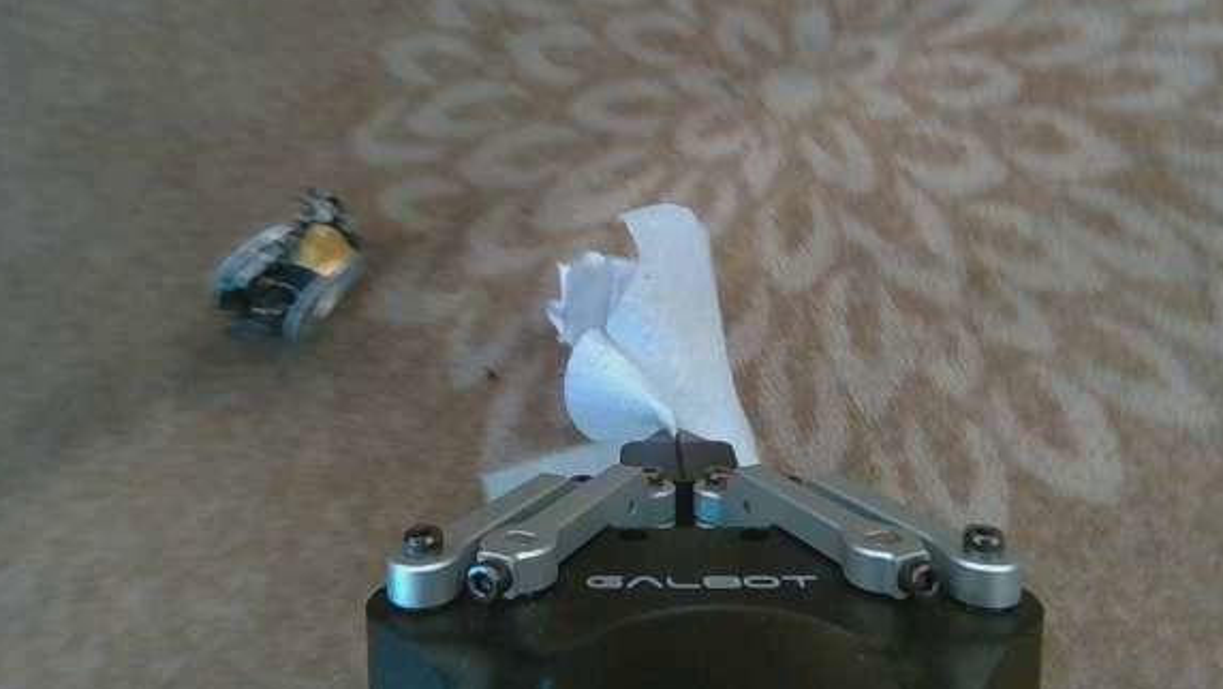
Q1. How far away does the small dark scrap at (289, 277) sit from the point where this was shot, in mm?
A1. 352 millimeters

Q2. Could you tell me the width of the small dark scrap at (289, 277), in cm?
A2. 6.5 centimeters

